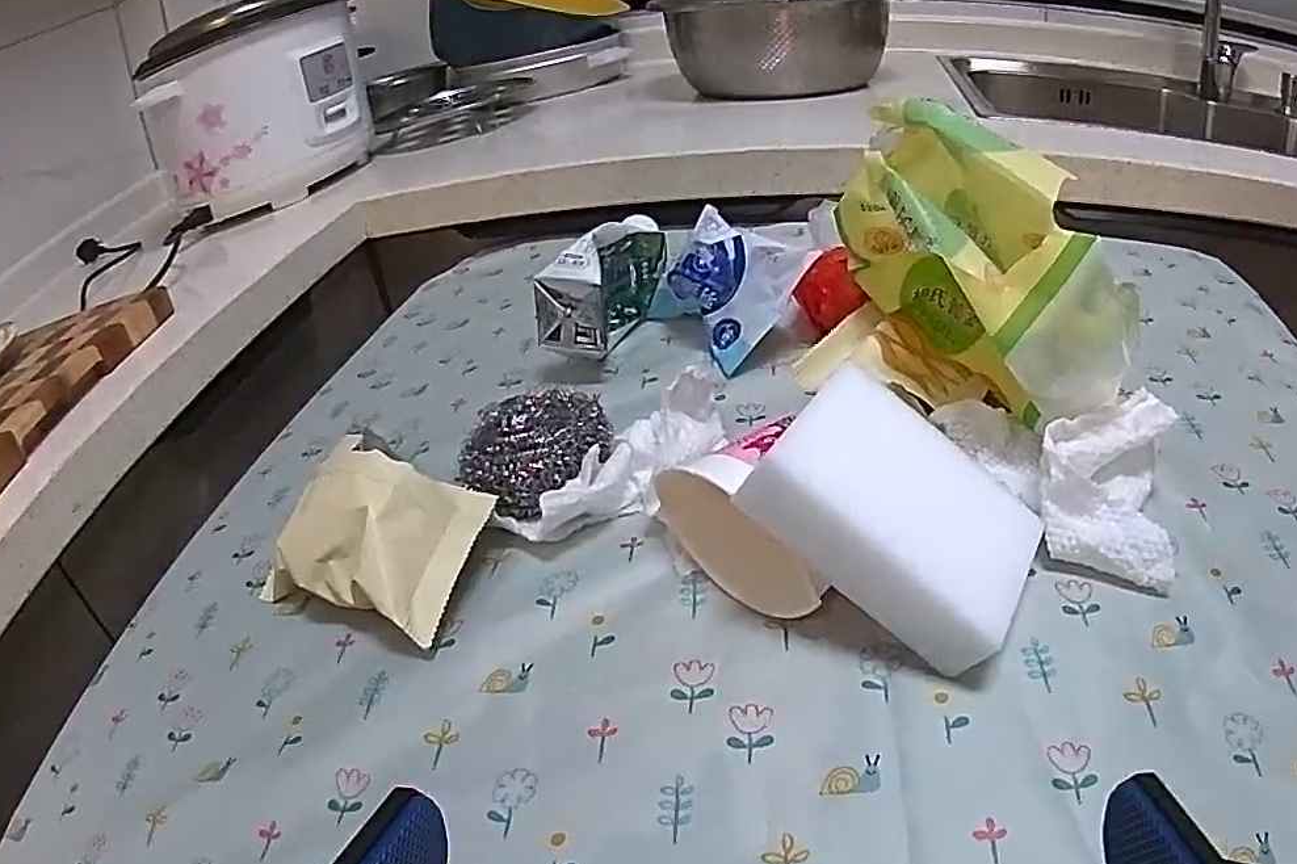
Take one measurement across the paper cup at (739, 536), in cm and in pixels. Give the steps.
Physical size ≈ 6.3 cm
Edge pixels: (720, 448), (755, 609)
Size in the image = √((755 - 720)² + (609 - 448)²) = 165 px
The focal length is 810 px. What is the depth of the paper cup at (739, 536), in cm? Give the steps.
Depth = focal length · physical size / size in the image = 810 · 6.3 / 165 = 30.9 cm
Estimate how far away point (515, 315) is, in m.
0.55
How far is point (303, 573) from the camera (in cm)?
31.2
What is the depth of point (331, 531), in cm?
30.8
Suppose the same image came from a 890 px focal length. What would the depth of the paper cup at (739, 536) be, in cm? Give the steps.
Depth = focal length · physical size / size in the image = 890 · 6.3 / 165 = 34.0 cm
